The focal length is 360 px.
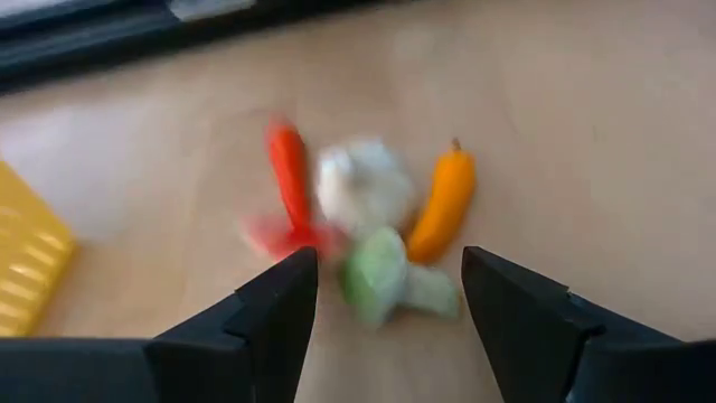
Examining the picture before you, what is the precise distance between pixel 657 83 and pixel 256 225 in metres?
0.17

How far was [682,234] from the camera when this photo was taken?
0.11 meters

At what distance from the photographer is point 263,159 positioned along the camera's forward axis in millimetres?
167

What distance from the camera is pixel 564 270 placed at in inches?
4.50

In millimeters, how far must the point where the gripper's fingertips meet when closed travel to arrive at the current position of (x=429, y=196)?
40

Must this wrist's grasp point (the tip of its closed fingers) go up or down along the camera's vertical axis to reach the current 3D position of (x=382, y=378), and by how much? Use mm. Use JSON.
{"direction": "down", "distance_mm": 32}

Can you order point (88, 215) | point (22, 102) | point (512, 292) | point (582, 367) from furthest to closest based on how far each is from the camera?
point (22, 102) → point (88, 215) → point (512, 292) → point (582, 367)

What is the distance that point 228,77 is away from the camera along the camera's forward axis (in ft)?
0.68

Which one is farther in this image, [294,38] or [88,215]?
[294,38]

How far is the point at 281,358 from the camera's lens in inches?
2.91

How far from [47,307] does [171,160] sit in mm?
79

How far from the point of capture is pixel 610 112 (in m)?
0.14

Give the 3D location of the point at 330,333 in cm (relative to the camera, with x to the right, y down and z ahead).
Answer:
(-1.0, 4.1, 11.7)

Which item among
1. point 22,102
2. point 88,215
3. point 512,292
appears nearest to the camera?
point 512,292

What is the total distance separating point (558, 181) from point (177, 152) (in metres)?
0.17

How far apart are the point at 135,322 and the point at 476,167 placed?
141 millimetres

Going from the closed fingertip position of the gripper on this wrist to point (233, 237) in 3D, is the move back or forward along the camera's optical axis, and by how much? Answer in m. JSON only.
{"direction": "forward", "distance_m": 0.036}

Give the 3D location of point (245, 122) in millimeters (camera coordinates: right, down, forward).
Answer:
(-58, -42, 183)

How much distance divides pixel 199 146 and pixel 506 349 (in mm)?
162

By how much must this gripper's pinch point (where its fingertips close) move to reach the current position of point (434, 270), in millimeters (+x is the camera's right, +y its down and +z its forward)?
(14, 2, 11)

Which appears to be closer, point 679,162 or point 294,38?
point 679,162

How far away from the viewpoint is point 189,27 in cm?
22.6

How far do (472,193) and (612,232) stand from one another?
4.6 centimetres

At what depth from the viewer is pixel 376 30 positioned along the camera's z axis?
0.21m

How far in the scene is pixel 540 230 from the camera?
0.404ft

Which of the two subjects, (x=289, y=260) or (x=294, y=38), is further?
(x=294, y=38)

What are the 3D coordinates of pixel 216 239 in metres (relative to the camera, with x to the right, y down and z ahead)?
(-0.059, 0.014, 0.147)
